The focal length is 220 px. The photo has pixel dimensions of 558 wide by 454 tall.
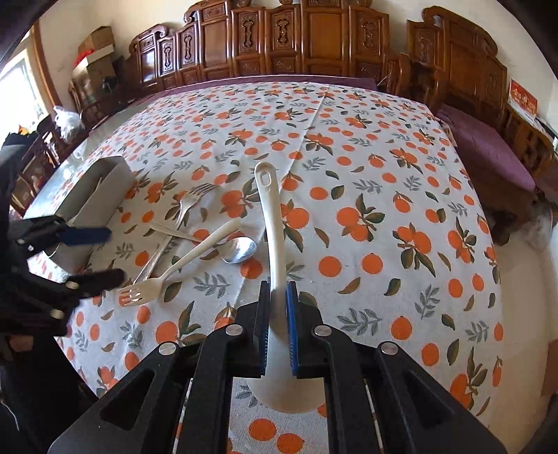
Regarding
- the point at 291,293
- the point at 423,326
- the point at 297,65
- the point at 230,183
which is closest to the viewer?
the point at 291,293

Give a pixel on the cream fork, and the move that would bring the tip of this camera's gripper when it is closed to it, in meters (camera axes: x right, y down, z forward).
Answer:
[181,261], offset (-0.099, -0.010, 0.073)

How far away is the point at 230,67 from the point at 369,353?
1527mm

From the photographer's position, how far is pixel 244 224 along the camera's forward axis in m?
0.230

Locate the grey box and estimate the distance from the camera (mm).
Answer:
[94,196], 226 mm

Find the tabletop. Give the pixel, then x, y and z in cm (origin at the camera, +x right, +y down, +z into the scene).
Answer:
(383, 175), at (14.3, -8.2, 25.8)

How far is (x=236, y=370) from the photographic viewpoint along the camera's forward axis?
6.5 cm

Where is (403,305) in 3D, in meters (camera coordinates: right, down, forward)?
(0.113, 0.062, 0.162)

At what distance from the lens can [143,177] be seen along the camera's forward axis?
0.314m

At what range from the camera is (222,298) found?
0.184 m

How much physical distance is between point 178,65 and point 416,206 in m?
1.758

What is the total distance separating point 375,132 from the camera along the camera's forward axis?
12.81 inches

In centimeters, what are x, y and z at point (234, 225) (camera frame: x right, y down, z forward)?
(-4.6, -1.1, 22.6)

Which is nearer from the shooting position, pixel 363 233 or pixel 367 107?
pixel 363 233

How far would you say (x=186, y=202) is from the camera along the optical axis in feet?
0.784

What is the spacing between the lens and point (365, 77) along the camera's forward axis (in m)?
0.864

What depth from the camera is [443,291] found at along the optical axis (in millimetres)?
161

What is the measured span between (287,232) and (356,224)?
74mm

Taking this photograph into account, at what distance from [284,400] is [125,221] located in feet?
0.978

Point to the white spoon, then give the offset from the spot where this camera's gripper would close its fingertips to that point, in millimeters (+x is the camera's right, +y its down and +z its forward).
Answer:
(270, 216), offset (-6, -50, 21)

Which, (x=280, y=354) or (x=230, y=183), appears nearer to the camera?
(x=280, y=354)
